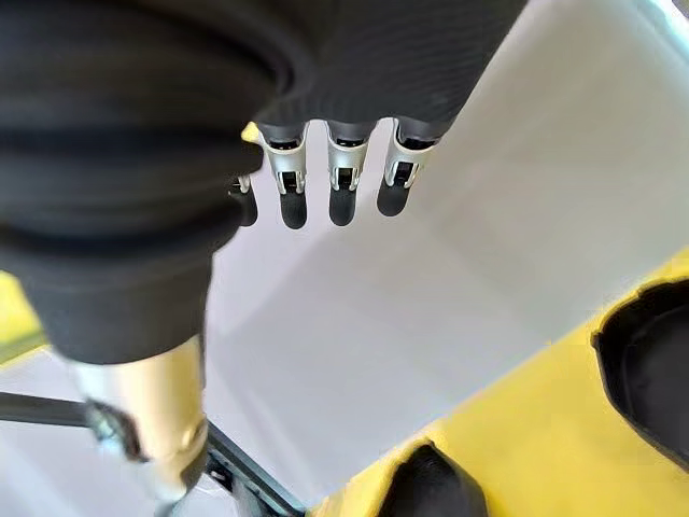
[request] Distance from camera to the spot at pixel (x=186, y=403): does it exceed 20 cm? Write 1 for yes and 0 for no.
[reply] 0
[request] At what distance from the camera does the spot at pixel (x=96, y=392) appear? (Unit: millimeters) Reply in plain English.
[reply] The spot at pixel (x=96, y=392) is at a depth of 73 mm.
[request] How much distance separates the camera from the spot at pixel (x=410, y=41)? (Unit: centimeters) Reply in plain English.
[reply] The distance from the camera to the spot at pixel (x=410, y=41) is 6.5 cm.
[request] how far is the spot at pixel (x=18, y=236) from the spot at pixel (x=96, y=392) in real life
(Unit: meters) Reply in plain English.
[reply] The distance from the spot at pixel (x=96, y=392) to the spot at pixel (x=18, y=236) is 0.038 m.
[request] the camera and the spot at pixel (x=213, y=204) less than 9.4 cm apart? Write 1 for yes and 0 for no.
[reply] 1
